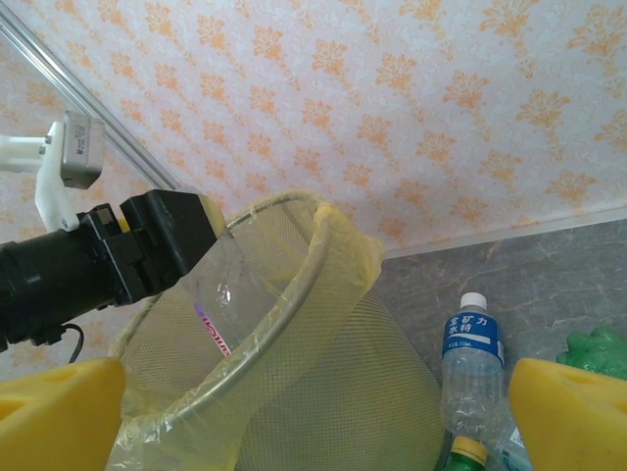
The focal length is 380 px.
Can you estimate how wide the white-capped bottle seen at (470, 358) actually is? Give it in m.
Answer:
about 0.063 m
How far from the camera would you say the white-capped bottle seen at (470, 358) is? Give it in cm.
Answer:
about 40.8 cm
